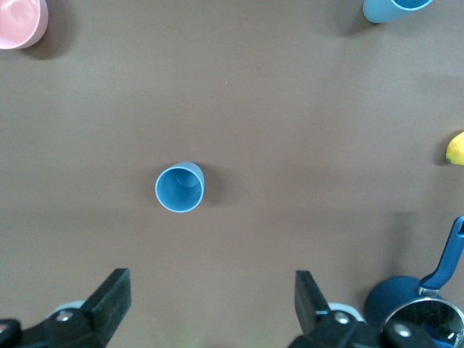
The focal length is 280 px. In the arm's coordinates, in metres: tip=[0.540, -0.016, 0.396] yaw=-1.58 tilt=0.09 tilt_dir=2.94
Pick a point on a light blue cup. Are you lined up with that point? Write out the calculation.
Light blue cup: at (179, 186)
Where the gripper would land: (229, 164)
Offset right in the picture ≈ -0.100 m
Offset up in the picture ≈ -0.042 m
Picture right, in the arm's axes = (cos(yaw), sin(yaw)) = (cos(-1.58), sin(-1.58)) = (-0.009, -1.000)
Picture up, in the arm's axes = (-sin(yaw), cos(yaw)) = (1.000, -0.009)
Move = offset right · picture right + offset up · picture up = -0.100 · (-0.009, -1.000) + (-0.042) · (1.000, -0.009) = (-0.041, 0.100) m
Target = tip + move = (0.540, -0.016) + (-0.041, 0.100) = (0.499, 0.084) m
Distance to move = √((-0.041)² + 0.100²) = 0.108 m
Lined up (within 0.02 m)? 0.108 ≥ 0.02, so no
